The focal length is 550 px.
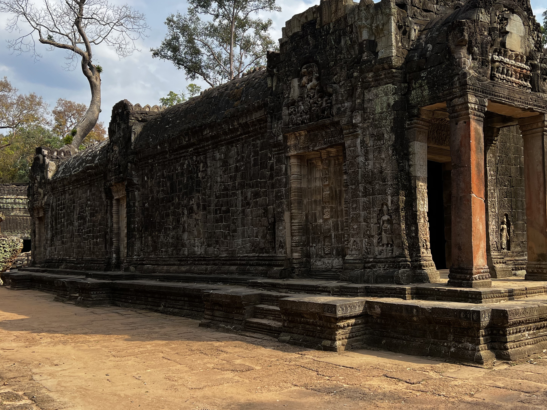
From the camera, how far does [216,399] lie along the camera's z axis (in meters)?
4.99

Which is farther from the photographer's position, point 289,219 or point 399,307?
point 289,219

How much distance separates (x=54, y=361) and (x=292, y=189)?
15.6 feet

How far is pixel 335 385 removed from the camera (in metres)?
5.27

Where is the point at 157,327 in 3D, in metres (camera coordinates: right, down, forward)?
(-2.01, 2.13, 9.72)

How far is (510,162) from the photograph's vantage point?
10.00 meters

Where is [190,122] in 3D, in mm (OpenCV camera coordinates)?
(-2018, -2011, 13457)

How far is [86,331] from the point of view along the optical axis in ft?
31.3

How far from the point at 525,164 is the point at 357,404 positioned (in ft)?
19.0

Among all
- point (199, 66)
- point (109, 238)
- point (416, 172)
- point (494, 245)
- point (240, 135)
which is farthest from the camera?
point (199, 66)

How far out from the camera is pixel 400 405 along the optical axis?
4521 mm

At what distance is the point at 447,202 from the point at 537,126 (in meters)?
2.44

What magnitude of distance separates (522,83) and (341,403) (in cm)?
580

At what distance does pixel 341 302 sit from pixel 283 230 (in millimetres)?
3201

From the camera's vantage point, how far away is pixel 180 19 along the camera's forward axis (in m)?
28.4

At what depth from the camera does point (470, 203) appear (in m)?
6.98

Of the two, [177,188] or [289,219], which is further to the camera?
[177,188]

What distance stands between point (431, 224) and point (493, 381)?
577 cm

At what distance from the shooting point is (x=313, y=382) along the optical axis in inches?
214

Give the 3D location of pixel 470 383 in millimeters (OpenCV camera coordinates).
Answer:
(1864, 1684, 5090)

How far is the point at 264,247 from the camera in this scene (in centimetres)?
1085

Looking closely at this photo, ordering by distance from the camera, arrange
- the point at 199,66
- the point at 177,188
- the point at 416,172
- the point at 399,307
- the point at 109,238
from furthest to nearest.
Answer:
the point at 199,66
the point at 109,238
the point at 177,188
the point at 416,172
the point at 399,307

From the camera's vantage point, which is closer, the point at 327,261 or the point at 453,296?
the point at 453,296
